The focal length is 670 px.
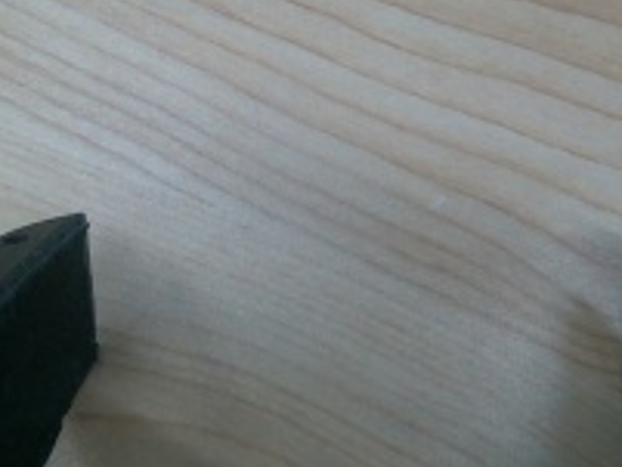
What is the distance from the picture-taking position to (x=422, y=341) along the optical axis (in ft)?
0.337

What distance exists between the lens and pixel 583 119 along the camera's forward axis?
0.402ft

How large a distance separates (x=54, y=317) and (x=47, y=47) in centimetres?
7.1

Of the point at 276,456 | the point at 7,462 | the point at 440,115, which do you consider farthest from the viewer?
the point at 440,115

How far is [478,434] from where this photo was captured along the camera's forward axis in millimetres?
97

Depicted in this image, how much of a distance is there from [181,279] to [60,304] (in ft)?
0.094

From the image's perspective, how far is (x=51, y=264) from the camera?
0.252ft

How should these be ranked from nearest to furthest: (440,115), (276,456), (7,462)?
(7,462)
(276,456)
(440,115)

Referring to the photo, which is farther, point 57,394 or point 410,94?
point 410,94

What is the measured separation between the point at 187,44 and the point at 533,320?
0.080m

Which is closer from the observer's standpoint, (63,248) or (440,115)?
(63,248)

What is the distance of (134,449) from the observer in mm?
95

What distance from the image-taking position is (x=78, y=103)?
122 mm

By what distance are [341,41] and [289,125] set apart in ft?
0.073

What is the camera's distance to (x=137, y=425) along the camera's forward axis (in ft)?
0.316

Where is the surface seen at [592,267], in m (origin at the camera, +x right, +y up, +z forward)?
(0.045, -0.005, 0.109)

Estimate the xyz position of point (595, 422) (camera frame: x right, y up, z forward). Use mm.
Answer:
(41, -27, 98)

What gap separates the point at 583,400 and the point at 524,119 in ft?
0.167

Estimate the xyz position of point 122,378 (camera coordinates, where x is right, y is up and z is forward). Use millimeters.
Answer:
(-28, -22, 99)

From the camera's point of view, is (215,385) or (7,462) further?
(215,385)

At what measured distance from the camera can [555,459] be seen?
9.6 cm

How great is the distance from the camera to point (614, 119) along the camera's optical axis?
12.3 centimetres

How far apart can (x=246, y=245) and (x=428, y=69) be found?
5.0 centimetres
